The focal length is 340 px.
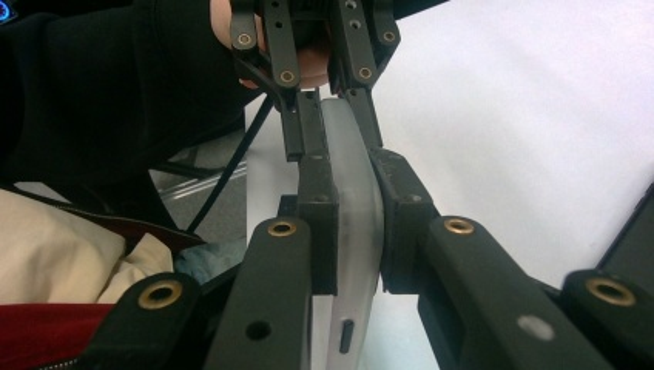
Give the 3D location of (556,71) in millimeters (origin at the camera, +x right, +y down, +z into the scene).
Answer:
(228, -112, 330)

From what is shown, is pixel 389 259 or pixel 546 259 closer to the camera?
pixel 389 259

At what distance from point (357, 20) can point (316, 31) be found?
35 mm

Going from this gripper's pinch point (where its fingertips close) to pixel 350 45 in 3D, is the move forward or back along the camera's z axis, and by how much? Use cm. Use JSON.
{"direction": "forward", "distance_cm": 3.1}

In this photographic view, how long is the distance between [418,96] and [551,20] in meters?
0.186

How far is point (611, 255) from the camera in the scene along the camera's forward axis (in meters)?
0.203

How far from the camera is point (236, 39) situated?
0.135 meters

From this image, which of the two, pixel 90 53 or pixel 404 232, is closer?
pixel 404 232

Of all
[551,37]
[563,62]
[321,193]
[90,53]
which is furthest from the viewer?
[551,37]

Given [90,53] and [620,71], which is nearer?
[90,53]

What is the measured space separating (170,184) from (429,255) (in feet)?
5.504

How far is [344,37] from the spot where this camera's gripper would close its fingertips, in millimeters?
78

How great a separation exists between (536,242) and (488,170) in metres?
0.073

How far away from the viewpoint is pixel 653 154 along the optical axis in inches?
9.62

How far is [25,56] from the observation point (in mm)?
262

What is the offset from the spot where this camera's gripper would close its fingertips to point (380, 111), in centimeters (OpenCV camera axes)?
(5.1, -8.7, 26.0)

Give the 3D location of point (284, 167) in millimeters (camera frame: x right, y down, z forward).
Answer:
(-45, -19, 358)

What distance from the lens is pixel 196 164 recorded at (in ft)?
5.075

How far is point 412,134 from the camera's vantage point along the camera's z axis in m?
0.333

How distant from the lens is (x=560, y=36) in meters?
0.362

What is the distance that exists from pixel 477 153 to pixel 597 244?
0.364 ft

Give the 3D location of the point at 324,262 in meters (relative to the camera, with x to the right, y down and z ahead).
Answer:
(0.000, 0.019, 0.080)

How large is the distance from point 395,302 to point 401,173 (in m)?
0.165

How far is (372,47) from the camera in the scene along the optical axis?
5.88 inches

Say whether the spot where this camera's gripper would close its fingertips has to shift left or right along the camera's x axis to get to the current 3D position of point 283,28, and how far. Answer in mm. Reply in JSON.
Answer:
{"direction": "left", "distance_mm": 27}

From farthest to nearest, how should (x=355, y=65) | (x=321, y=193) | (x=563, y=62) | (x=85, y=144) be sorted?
(x=563, y=62) > (x=85, y=144) > (x=355, y=65) > (x=321, y=193)

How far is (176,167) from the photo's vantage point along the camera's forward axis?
1432 mm
